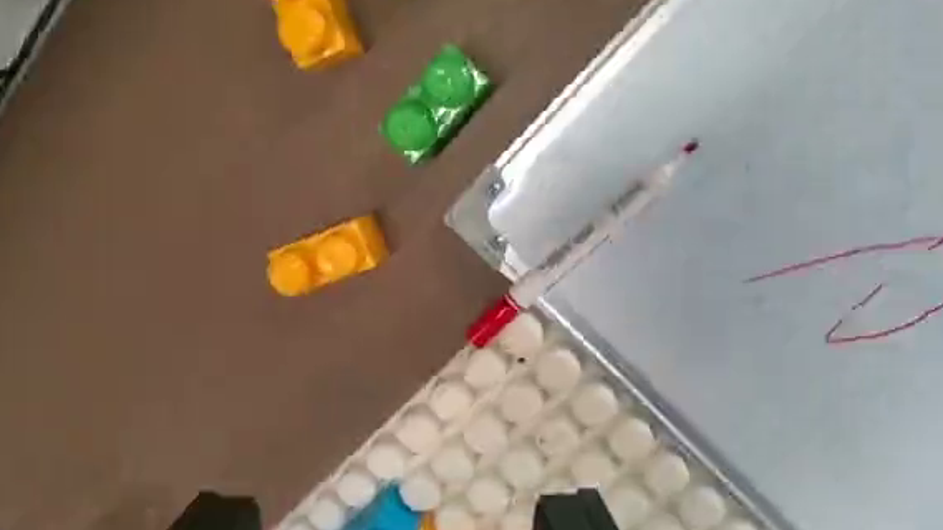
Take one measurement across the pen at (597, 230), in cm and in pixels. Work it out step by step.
Physical size ≈ 16.7 cm
Edges: (469, 339), (697, 147)
Size in pixels = √((697 - 469)² + (339 - 147)²) = 298 px
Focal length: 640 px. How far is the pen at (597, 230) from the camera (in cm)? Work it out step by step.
Distance = focal length × physical size / size in pixels = 640 × 16.7 / 298 = 35.9 cm
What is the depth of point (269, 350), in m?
0.458
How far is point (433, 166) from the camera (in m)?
0.402
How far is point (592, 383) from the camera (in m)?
0.389
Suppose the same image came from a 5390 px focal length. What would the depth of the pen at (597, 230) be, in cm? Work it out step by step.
Distance = focal length × physical size / size in pixels = 5390 × 16.7 / 298 = 302.1 cm
